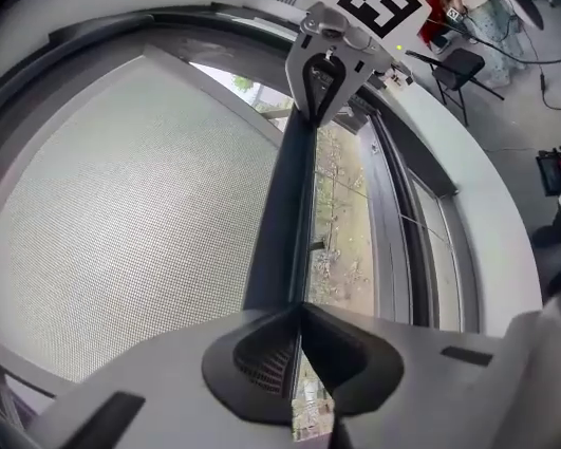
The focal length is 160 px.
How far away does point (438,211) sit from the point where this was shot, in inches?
The depth is 25.0 inches.
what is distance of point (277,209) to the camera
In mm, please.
It's about 124 millimeters away.
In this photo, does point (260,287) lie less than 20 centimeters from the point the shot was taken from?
Yes
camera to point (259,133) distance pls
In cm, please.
Approximately 53.1 centimeters.
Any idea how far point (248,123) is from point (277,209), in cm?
Approximately 52.6 centimeters.
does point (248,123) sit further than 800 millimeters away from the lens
No
